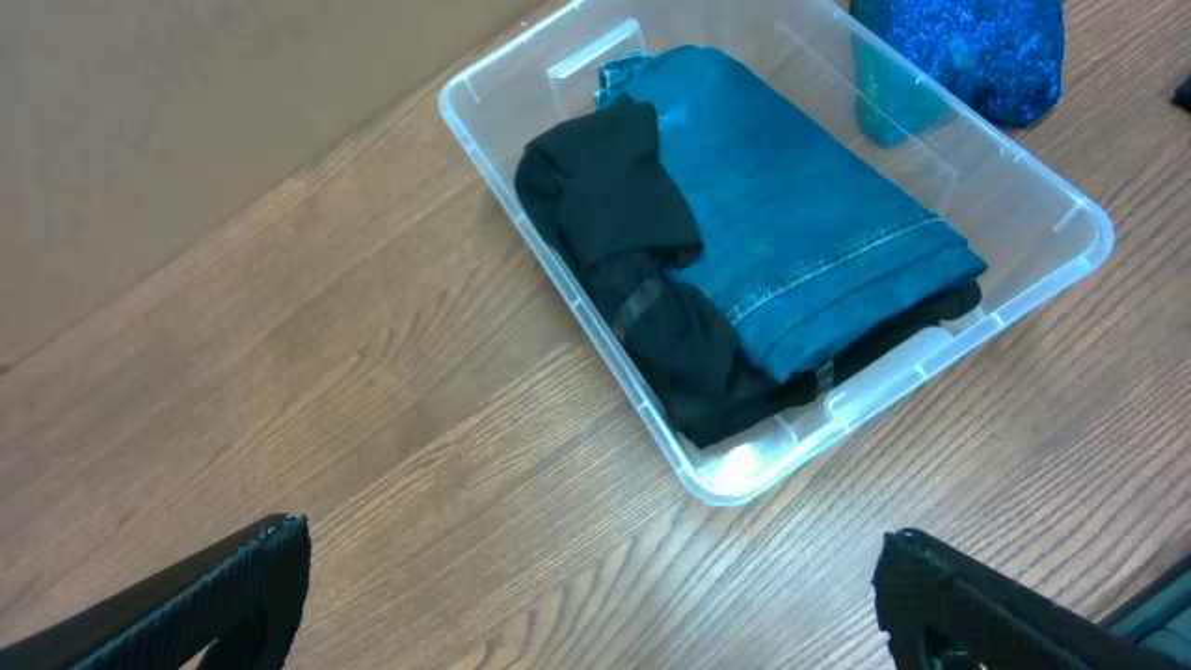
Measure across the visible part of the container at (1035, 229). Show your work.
Real span ≈ 27.3 cm
Edges: (571, 308), (923, 74)
Span in the image = √((923 - 571)² + (308 - 74)²) = 423 px
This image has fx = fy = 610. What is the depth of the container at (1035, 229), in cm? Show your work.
Depth = focal length × real span / span in the image = 610 × 27.3 / 423 = 39.4 cm
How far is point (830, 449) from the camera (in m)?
0.45
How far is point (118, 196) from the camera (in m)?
0.59
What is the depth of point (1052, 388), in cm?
42.7
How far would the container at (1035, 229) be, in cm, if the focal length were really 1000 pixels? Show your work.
Depth = focal length × real span / span in the image = 1000 × 27.3 / 423 = 64.5 cm
